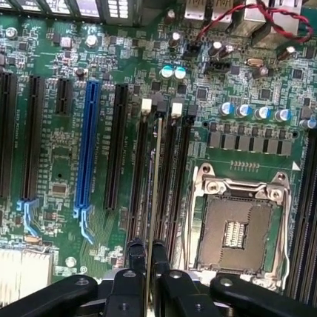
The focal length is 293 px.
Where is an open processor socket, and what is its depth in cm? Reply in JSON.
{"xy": [241, 228], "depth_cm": 21.7}
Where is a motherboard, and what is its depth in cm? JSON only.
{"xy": [56, 174], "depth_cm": 21.8}
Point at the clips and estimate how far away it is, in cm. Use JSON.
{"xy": [176, 106], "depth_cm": 19.3}
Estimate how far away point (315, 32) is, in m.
0.204
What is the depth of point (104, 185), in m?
0.218
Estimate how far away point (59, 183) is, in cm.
21.9
